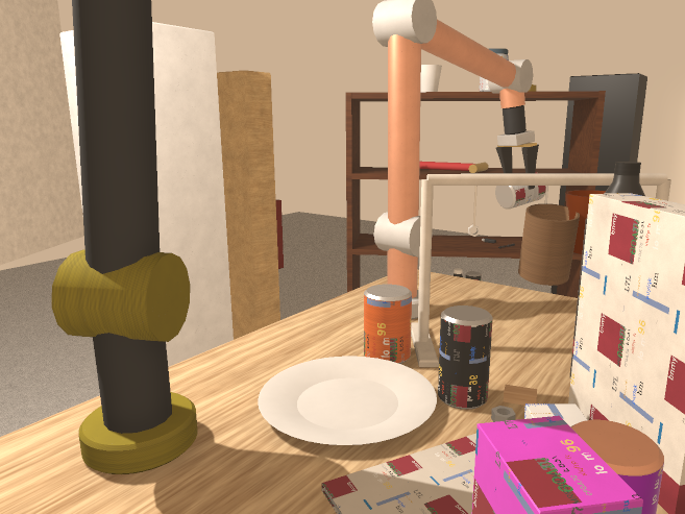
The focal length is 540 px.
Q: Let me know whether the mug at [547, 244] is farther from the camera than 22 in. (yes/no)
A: Yes.
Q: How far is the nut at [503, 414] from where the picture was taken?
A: 26.4 in.
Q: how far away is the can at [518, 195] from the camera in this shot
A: 51.9 in.
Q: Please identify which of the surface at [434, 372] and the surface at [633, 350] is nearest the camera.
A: The surface at [633, 350].
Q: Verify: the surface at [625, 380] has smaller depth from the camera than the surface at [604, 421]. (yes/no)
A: No.
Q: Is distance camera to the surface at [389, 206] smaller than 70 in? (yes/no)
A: Yes.
